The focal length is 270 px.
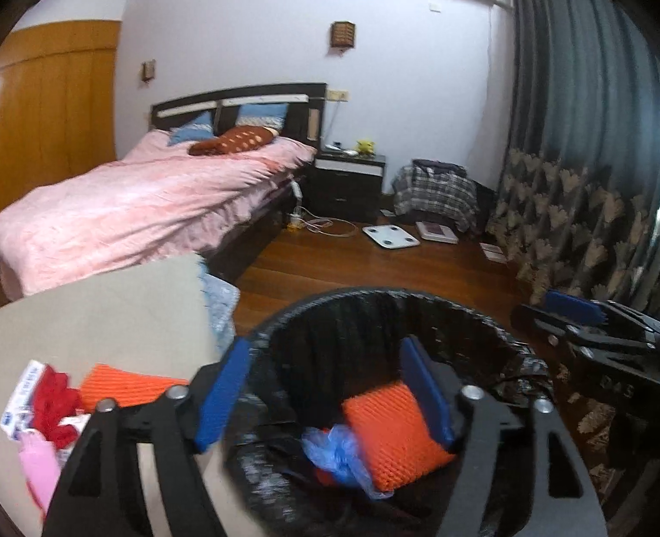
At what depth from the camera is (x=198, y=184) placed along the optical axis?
897 mm

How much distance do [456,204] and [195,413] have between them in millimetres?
2063

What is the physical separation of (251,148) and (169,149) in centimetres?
84.7

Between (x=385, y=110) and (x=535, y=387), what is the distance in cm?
213.9

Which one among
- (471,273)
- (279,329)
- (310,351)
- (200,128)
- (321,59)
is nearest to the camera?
(279,329)

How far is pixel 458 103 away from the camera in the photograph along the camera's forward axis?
5.403ft

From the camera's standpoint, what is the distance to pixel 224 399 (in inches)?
3.34

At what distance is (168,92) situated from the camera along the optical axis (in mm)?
1998

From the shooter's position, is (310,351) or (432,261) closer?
(310,351)

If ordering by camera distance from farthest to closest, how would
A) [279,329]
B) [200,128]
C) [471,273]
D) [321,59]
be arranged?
[200,128], [321,59], [471,273], [279,329]

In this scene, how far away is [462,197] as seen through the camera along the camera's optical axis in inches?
69.66

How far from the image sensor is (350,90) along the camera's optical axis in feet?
5.872

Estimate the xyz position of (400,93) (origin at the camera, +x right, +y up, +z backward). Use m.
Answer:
(0.559, 1.376, -1.727)

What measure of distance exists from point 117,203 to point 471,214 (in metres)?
2.120

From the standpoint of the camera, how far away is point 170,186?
809 millimetres

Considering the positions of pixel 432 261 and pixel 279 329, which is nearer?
pixel 279 329

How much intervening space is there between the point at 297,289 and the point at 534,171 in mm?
1574

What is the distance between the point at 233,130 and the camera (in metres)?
1.697

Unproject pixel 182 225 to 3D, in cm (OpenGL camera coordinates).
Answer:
(-49.3, 14.5, -79.2)

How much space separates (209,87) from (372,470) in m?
2.872

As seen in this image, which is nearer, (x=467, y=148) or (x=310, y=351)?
(x=310, y=351)

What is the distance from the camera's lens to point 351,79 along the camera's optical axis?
5.728 ft

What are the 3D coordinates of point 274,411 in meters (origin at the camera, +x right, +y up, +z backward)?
(-0.050, -0.130, -0.214)
